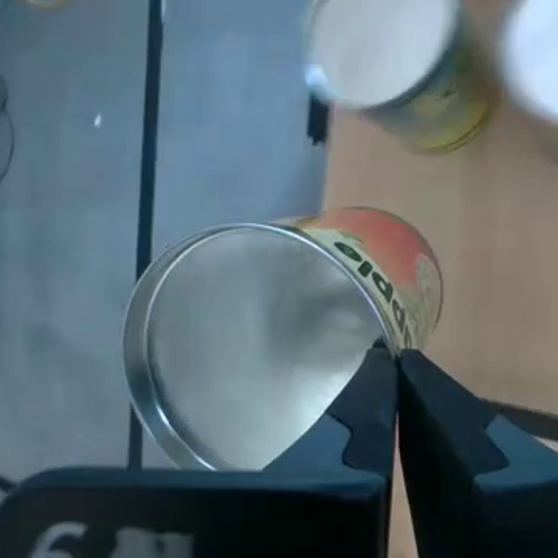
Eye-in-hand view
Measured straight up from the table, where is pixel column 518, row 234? 0 mm.
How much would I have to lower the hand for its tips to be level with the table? 180 mm.
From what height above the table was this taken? 282 mm.
